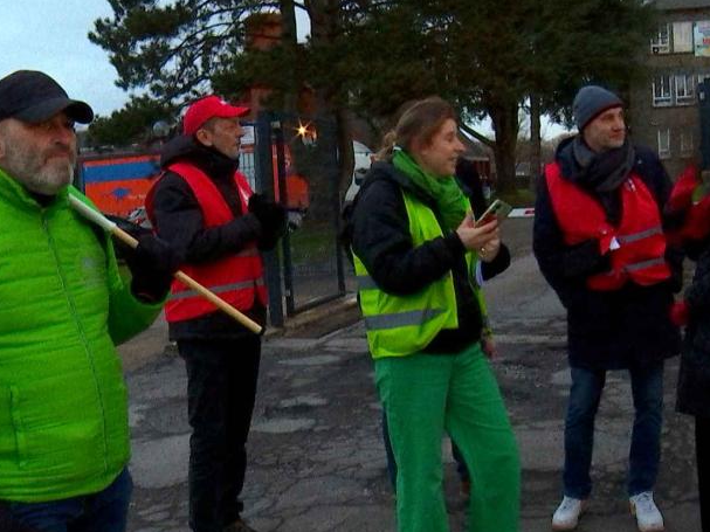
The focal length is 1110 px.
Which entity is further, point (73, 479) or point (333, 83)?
point (333, 83)

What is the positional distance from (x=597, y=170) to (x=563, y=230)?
11.5 inches

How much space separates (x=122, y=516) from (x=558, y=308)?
8.91m

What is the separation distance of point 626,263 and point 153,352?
6690mm

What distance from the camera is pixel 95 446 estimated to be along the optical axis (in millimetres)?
2801

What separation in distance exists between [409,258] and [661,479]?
2.29m

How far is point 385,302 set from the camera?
3.96 m

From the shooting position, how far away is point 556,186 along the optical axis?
4664mm

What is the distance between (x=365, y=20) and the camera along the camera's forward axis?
25.3 metres

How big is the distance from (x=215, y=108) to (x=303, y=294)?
25.7ft

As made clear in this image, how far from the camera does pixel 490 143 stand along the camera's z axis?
39722 millimetres

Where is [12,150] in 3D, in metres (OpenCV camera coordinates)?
(-0.82, -0.28, 2.74)

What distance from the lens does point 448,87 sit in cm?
2641

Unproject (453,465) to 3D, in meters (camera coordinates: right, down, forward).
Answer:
(0.52, 1.07, 5.89)

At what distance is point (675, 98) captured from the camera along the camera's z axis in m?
63.6

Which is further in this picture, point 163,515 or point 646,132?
point 646,132

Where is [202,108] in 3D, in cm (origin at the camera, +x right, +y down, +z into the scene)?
(-62, -65, 464)

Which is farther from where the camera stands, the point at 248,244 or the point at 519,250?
the point at 519,250

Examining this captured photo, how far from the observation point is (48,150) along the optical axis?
9.10 feet

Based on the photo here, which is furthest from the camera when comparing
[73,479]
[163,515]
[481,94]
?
[481,94]

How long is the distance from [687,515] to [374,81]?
19.1 metres

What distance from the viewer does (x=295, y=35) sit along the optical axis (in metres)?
25.7

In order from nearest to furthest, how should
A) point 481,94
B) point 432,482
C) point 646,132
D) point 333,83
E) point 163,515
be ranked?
point 432,482, point 163,515, point 333,83, point 481,94, point 646,132
